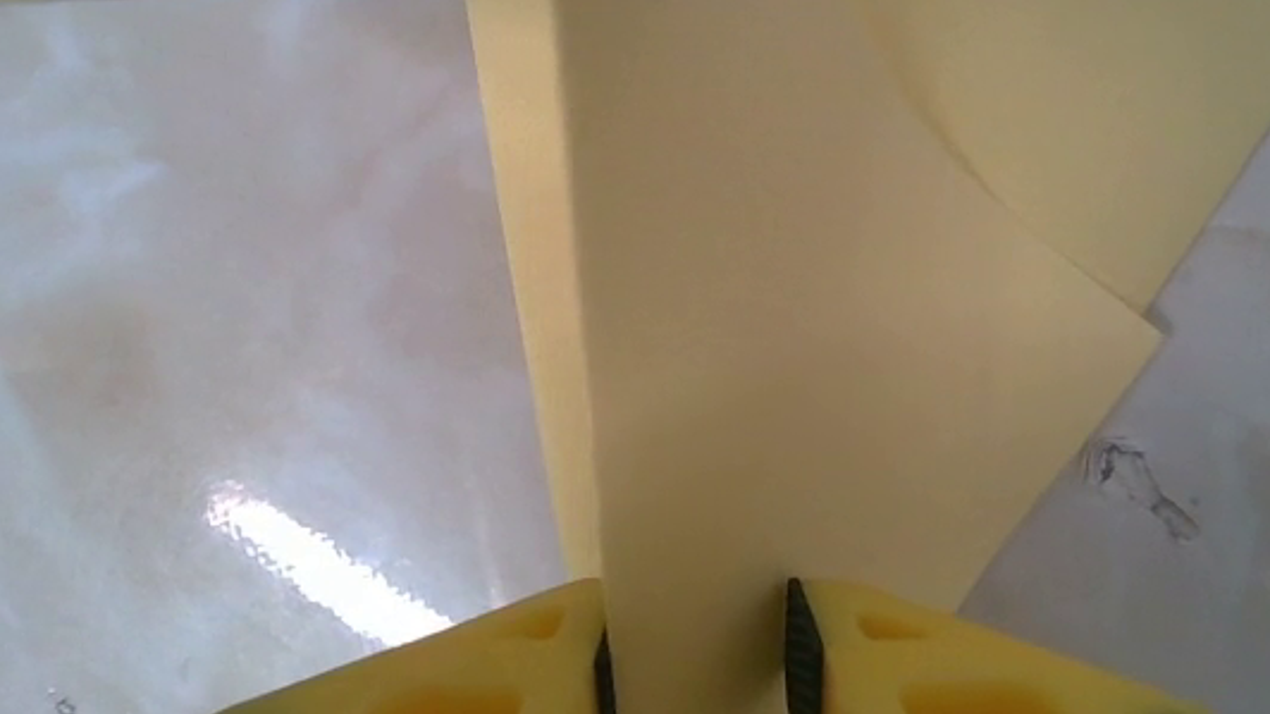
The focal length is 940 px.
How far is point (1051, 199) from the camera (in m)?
0.104
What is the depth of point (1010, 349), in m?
0.102
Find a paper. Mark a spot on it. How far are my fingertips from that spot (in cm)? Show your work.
Where the fingertips would meet: pixel (713, 625), depth: about 9.3 cm
Paper: pixel (846, 368), depth: about 10.4 cm
Ahead = object depth - fingertip depth = 10.4 - 9.3 = 1.1 cm
Right of the fingertips: about 1.5 cm
Down from the fingertips: about -2.4 cm
Total distance = sqrt(ahead^2 + right^2 + down^2) = sqrt(1.1^2 + 1.5^2 + (-2.4)^2) = 3.0 cm
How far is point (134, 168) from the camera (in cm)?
12.5
